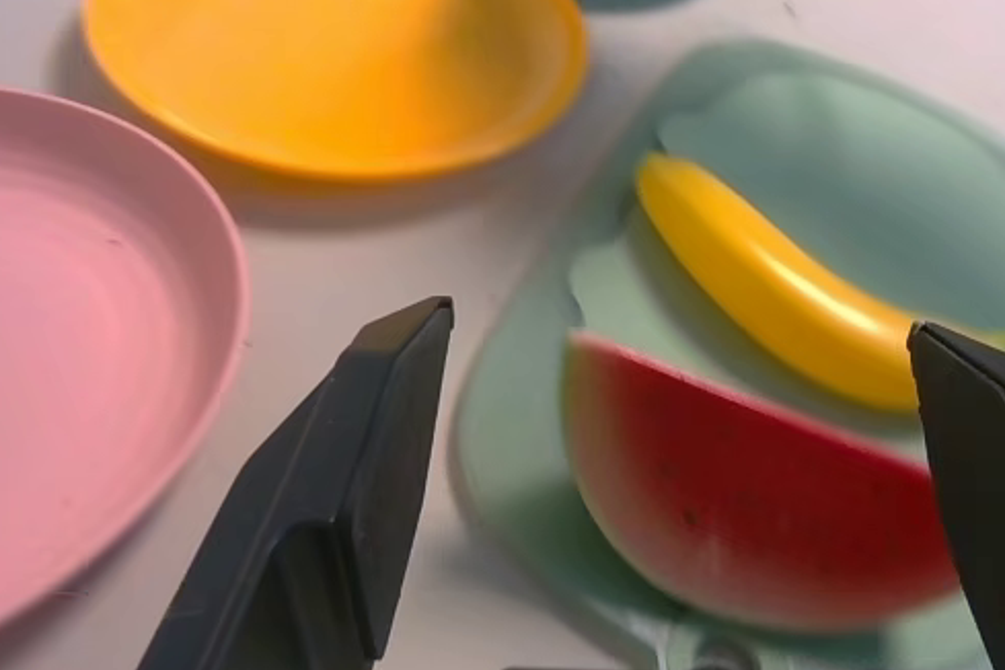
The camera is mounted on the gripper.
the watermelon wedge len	4.2 in.
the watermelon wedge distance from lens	8.0 in.
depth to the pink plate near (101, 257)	10.5 in.
